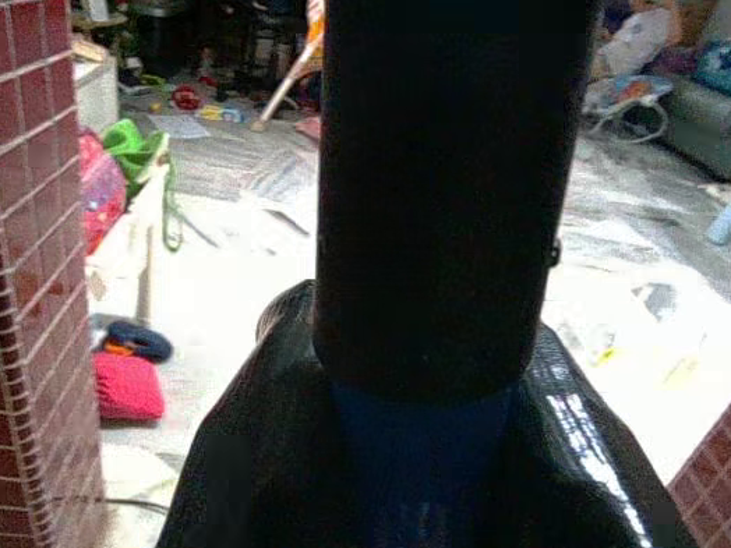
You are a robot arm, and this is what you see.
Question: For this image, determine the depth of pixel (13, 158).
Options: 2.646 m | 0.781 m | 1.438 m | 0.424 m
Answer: 0.424 m

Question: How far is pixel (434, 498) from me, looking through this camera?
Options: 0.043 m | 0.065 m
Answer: 0.065 m

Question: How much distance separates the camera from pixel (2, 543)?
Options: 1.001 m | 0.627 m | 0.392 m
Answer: 0.627 m

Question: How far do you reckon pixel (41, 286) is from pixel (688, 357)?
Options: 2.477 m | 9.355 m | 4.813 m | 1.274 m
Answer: 1.274 m

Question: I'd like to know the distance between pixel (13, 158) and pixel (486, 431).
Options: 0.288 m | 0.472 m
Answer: 0.472 m

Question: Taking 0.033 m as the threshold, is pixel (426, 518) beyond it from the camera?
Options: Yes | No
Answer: Yes

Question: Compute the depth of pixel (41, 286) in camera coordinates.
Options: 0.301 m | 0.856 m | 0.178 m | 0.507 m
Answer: 0.507 m

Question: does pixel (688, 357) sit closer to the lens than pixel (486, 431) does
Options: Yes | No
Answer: No

